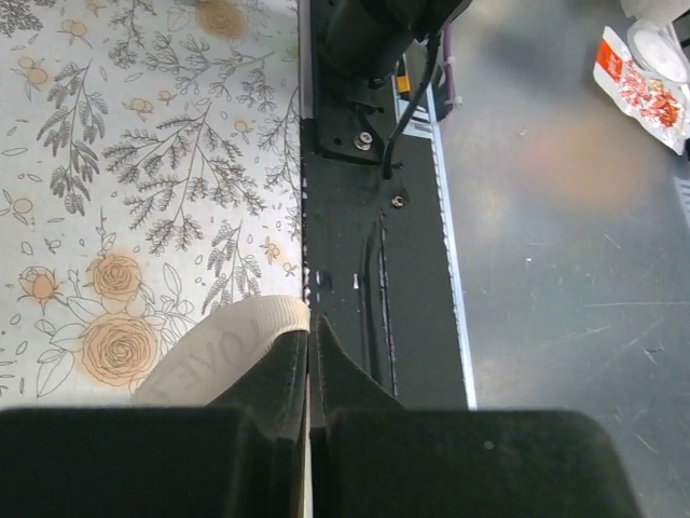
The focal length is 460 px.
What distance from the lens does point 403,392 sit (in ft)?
1.02

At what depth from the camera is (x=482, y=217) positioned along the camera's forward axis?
40.0 centimetres

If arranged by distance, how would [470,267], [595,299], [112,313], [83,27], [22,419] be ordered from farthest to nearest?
[595,299], [470,267], [83,27], [112,313], [22,419]

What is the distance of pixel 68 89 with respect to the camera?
28.3cm

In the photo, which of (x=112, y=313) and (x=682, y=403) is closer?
(x=112, y=313)

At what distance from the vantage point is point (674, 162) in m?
0.57

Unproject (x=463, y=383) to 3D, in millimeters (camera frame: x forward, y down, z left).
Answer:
(332, 88, -83)

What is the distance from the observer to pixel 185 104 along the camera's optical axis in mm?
316

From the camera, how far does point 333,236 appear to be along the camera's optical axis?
0.33 meters

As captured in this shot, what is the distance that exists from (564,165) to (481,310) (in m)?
0.21

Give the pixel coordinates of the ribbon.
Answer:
(225, 342)

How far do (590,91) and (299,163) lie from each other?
39.6 centimetres

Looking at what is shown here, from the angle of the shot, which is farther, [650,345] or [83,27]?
[650,345]

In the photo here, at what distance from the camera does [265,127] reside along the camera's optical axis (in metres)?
0.34

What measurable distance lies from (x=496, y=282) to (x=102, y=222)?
292 mm

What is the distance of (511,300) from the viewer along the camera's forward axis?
15.01 inches

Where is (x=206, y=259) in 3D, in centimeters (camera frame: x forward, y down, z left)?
(28.5, 0.0, 8.7)

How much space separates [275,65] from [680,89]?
56.6 cm
